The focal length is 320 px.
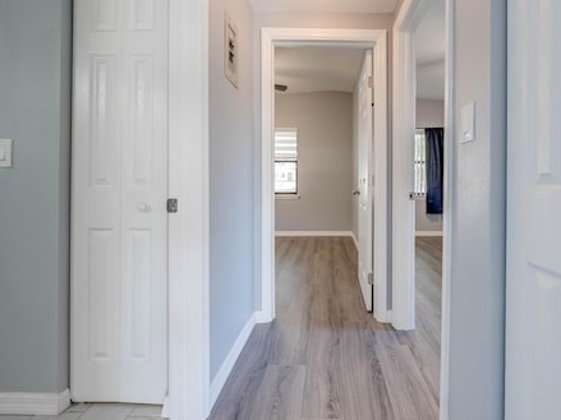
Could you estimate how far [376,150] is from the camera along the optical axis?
87.4 inches

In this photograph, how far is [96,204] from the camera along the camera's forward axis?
1.59m

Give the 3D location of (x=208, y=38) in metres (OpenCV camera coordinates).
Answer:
(-0.30, -0.74, 1.41)

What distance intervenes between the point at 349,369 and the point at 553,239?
135 centimetres

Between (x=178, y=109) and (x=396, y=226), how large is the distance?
1.52 metres

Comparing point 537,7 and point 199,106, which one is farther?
point 199,106

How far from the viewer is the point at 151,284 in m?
1.58

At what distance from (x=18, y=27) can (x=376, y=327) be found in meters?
2.49

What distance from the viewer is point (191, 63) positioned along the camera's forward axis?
4.46 feet

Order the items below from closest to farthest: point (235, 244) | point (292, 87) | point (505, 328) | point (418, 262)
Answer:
point (505, 328)
point (235, 244)
point (418, 262)
point (292, 87)

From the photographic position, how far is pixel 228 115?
1750 millimetres

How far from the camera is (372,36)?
2.16 m

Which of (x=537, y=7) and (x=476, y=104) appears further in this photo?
(x=476, y=104)

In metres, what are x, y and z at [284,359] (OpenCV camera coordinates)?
(0.04, 0.83, 1.90)

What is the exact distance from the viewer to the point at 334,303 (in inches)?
107

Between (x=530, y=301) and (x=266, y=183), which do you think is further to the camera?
(x=266, y=183)

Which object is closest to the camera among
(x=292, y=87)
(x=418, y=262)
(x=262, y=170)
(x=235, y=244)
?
(x=235, y=244)

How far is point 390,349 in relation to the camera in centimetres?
192

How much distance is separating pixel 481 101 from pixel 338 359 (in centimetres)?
154

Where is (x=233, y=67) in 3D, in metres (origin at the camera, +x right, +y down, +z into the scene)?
(-0.25, -0.81, 1.82)

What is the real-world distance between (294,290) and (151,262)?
5.82 feet

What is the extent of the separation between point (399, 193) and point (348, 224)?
3.85m

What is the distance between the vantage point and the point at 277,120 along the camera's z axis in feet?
19.2
